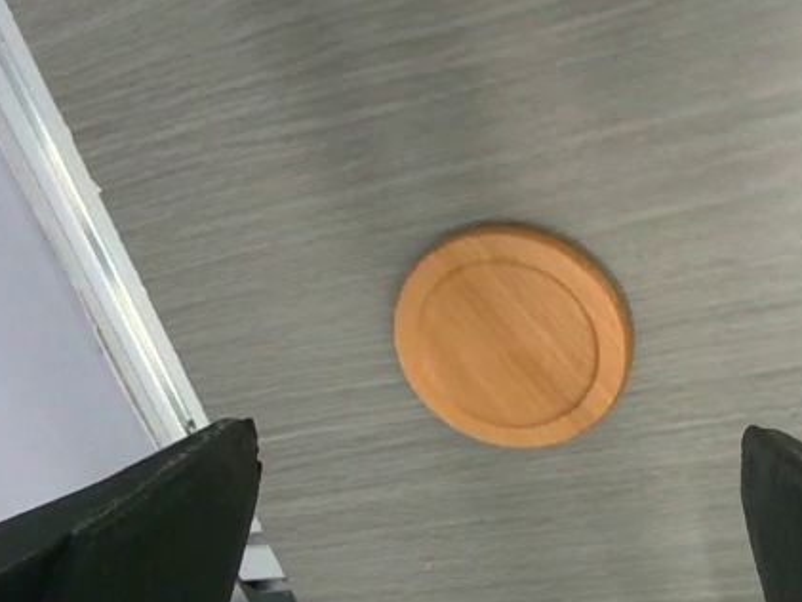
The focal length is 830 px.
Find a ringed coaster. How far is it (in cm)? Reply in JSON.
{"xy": [513, 336], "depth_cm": 30.5}
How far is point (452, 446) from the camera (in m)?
0.343
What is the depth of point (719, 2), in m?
0.246
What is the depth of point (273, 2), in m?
0.278
